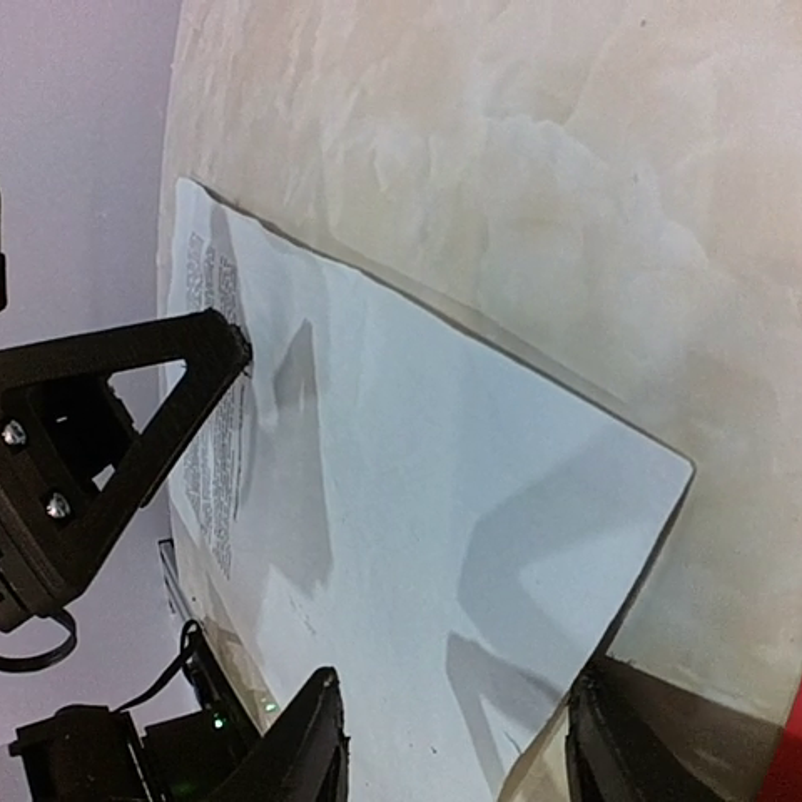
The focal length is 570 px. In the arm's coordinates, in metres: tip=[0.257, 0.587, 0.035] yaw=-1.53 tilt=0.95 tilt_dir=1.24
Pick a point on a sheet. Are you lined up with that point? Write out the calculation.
Sheet: pixel (425, 522)
Spot straight below the gripper: (533, 654)
Gap right in the image ≈ -0.034 m
Gap up in the image ≈ 0.020 m
Image right, in the arm's axes = (cos(yaw), sin(yaw)) = (cos(-1.53), sin(-1.53)) = (0.041, -0.999)
Image up, in the arm's axes = (-sin(yaw), cos(yaw)) = (0.999, 0.041)
Move = gap right × image right + gap up × image up = -0.034 × (0.041, -0.999) + 0.020 × (0.999, 0.041) = (0.019, 0.035) m
New position = tip + move = (0.257, 0.587) + (0.019, 0.035) = (0.276, 0.622) m
Length of the move = √(0.019² + 0.035²) = 0.040 m
Lined up (within 0.02 m)? 0.040 ≥ 0.02, so no
